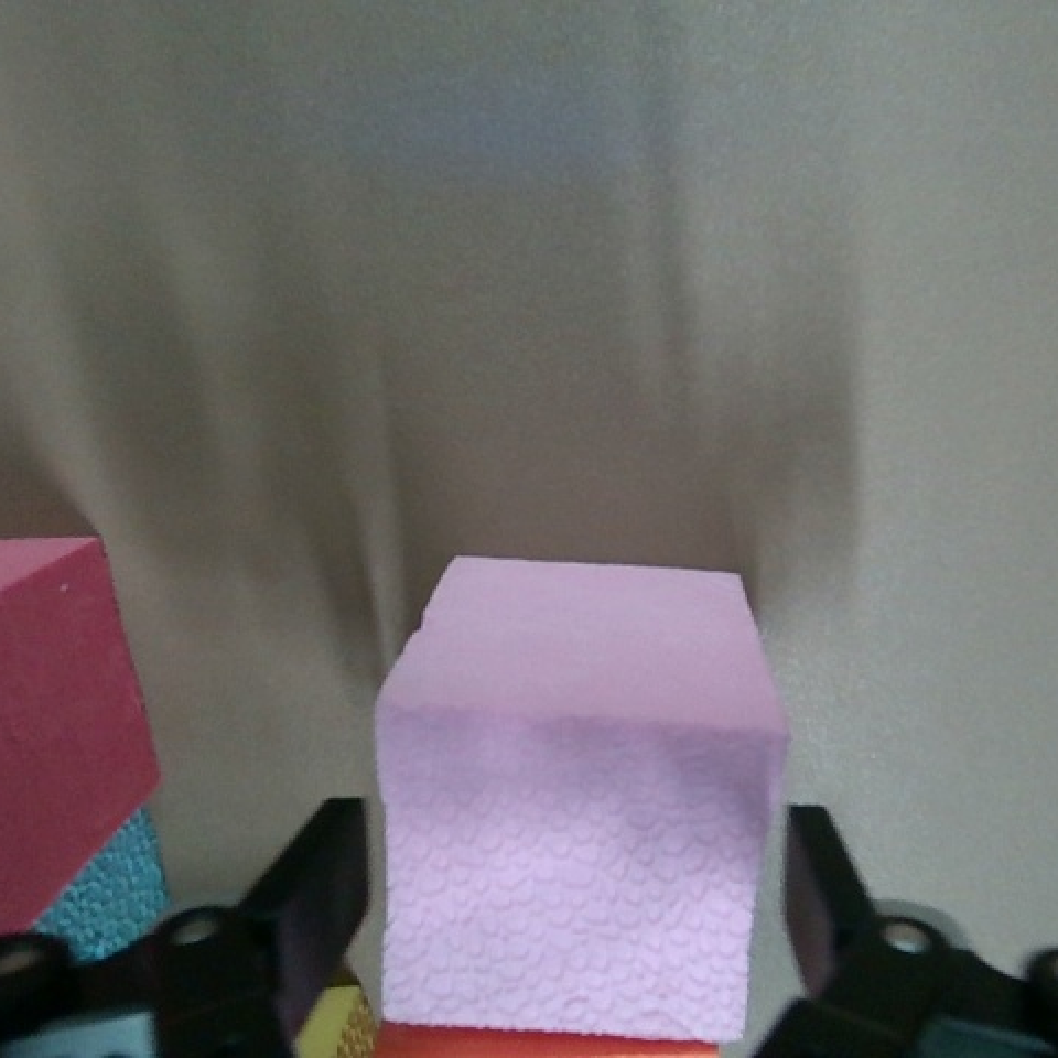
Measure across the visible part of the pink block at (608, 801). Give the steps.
Physical size ≈ 5.7 cm
Endpoints: (380, 789), (774, 811)
Size in the image = √((774 − 380)² + (811 − 789)²) = 395 px
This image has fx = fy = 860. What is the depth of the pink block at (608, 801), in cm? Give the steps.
Distance = focal length × physical size ÷ size in the image = 860 × 5.7 ÷ 395 = 12.4 cm
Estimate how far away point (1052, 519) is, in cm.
17.5
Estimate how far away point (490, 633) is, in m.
0.142
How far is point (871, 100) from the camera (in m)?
0.152
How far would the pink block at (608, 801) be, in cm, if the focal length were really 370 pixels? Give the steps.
Distance = focal length × physical size ÷ size in the image = 370 × 5.7 ÷ 395 = 5.3 cm
